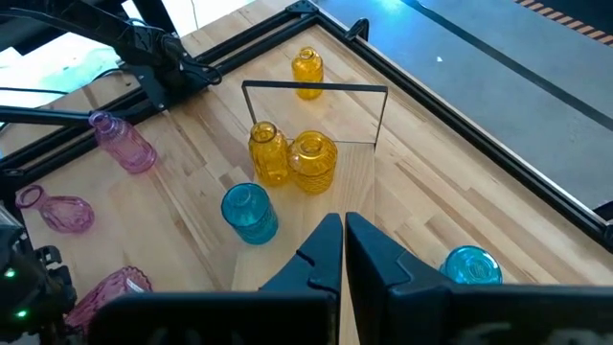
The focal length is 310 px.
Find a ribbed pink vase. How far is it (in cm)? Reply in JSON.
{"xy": [128, 281], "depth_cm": 43.6}
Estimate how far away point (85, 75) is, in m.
0.725
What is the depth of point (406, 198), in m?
0.532
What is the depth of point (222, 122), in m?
0.631
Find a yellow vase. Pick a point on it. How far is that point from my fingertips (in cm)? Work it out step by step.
Where the fingertips would meet: at (342, 225), depth ≈ 10.9 cm
Yellow vase: at (313, 152), depth ≈ 41.8 cm
Ahead = object depth - fingertip depth = 41.8 - 10.9 = 30.9 cm
Right of the fingertips ≈ -0.8 cm
Down from the fingertips ≈ -4.5 cm
Distance = sqrt(ahead^2 + right^2 + down^2) = sqrt(30.9^2 + (-0.8)^2 + (-4.5)^2) = 31.2 cm
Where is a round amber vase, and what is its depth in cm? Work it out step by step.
Position in the image: (266, 140)
Edges: (250, 154), (287, 152)
Size in pixels = sqrt((287 - 250)^2 + (154 - 152)^2) = 37 px
Physical size ≈ 5.2 cm
Depth = focal length * physical size / size in pixels = 310 * 5.2 / 37 = 43.6 cm
